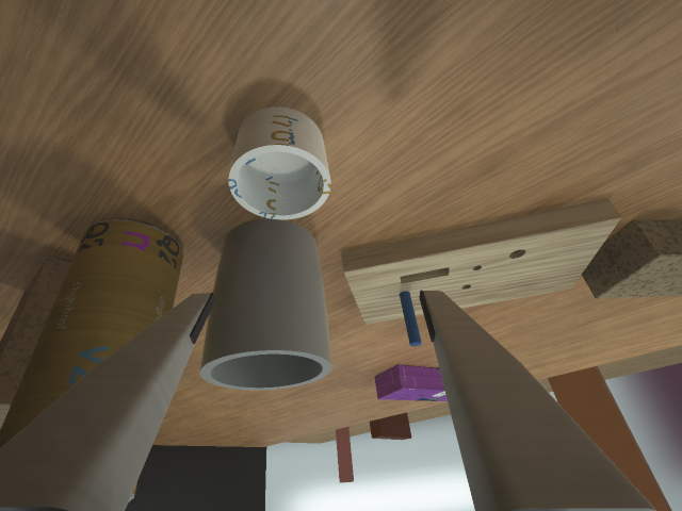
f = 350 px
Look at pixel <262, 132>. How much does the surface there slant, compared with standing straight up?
~3°.
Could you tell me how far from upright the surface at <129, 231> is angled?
~0°.
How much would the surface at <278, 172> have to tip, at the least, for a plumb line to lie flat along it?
~90°.
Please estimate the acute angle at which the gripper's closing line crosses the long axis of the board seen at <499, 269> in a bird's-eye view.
~11°.
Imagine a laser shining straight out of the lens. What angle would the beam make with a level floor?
~35°.
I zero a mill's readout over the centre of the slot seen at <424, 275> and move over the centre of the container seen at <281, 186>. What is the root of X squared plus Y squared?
~135 mm.
